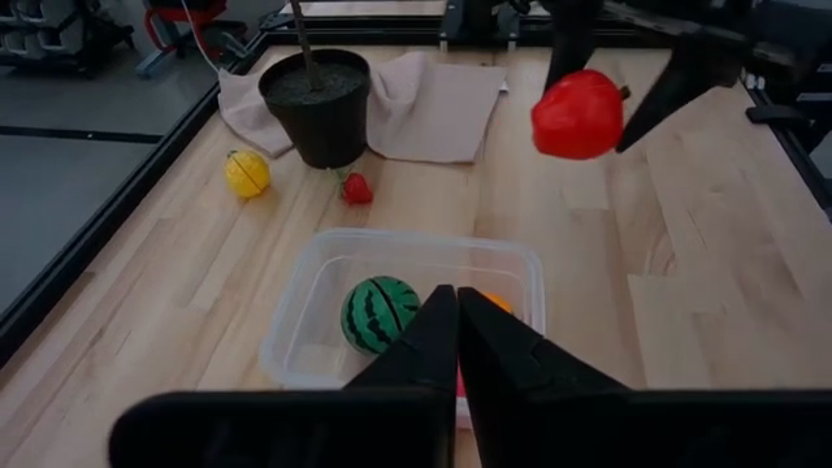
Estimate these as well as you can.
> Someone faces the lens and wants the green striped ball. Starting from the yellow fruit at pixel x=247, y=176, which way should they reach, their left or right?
Left
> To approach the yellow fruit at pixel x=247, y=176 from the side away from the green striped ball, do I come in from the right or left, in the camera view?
Left
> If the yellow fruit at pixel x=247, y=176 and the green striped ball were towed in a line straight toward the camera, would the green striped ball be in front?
Yes
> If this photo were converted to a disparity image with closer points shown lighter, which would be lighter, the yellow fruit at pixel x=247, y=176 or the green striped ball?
The green striped ball
